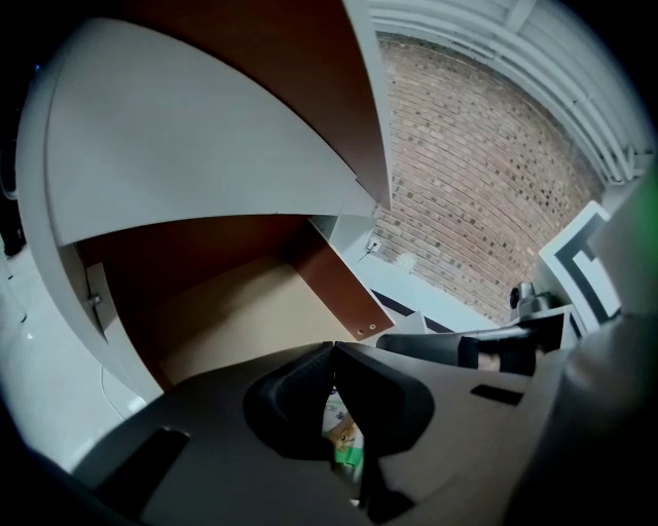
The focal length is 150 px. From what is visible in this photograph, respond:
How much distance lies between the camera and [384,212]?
1208 mm

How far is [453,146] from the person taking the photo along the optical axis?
84.8 centimetres

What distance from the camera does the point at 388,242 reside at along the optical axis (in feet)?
4.183

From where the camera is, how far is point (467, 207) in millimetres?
961

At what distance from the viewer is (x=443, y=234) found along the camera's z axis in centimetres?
109.5

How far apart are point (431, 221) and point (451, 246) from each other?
0.274 metres

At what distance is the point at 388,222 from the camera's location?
48.24 inches

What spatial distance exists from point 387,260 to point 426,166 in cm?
84.0

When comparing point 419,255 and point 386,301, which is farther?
point 386,301

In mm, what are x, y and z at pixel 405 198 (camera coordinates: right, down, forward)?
(594, -525, 1120)

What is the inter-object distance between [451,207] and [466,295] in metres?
0.807

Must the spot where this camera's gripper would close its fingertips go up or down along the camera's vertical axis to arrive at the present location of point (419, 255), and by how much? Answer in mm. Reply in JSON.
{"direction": "up", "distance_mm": 130}

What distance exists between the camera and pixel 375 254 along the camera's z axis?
4.406ft

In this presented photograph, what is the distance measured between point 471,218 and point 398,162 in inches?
29.18

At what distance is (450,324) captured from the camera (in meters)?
1.272

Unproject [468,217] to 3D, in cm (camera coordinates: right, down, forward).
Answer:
(109.9, -37.8, 98.1)

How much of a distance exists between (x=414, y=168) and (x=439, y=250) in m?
0.689

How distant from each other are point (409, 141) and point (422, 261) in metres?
0.998

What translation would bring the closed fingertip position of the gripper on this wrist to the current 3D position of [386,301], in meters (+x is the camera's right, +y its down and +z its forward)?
(0.518, 0.306, 1.315)

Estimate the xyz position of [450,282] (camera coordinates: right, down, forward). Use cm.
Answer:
(105.9, 15.8, 117.6)

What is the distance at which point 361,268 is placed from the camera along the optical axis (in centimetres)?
141.2
